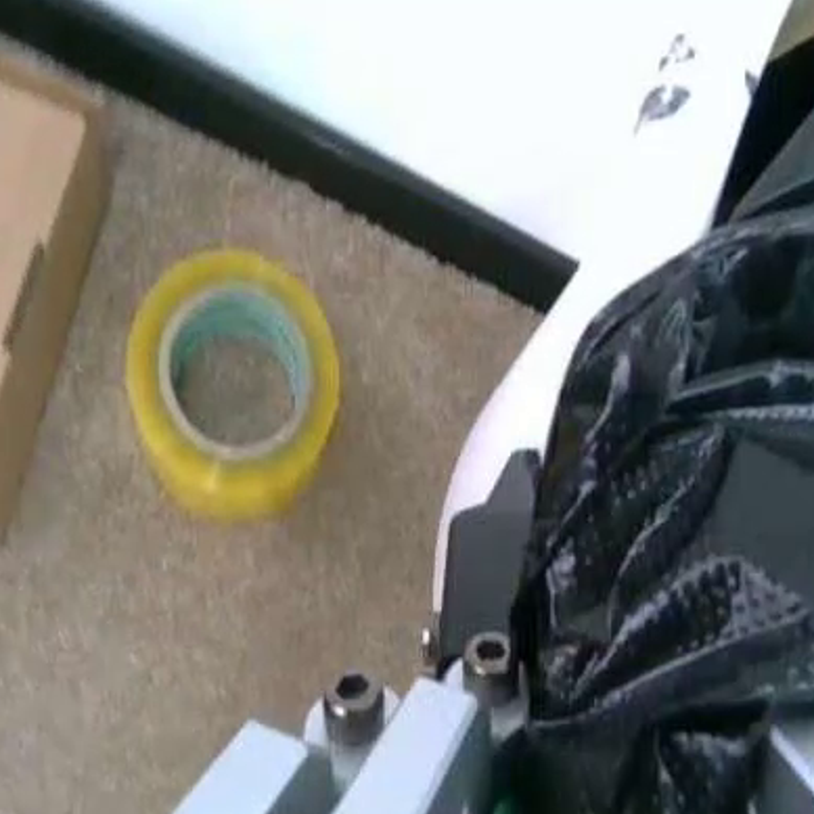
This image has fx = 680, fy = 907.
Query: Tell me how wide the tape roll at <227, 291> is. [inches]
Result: 4.8
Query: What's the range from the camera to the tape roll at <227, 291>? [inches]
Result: 16.4
